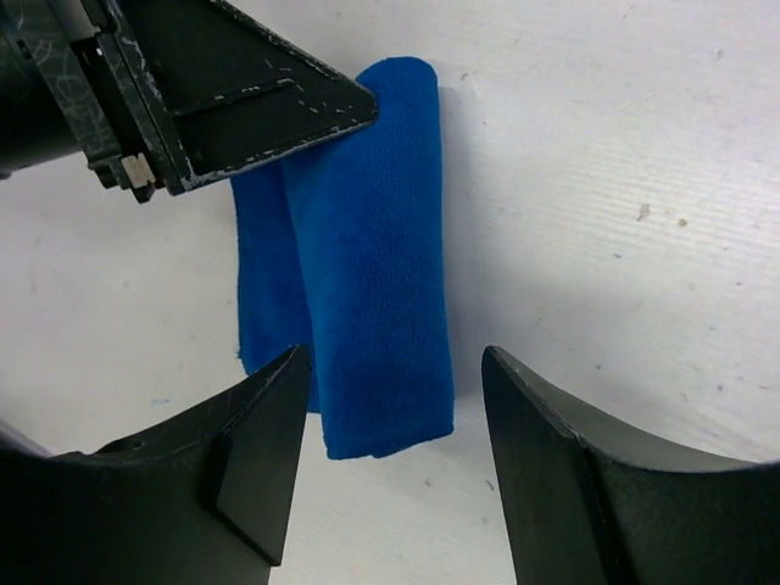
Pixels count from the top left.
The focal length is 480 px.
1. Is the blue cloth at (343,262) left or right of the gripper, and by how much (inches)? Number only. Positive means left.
0.8
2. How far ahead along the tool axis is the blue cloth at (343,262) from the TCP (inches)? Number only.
1.9
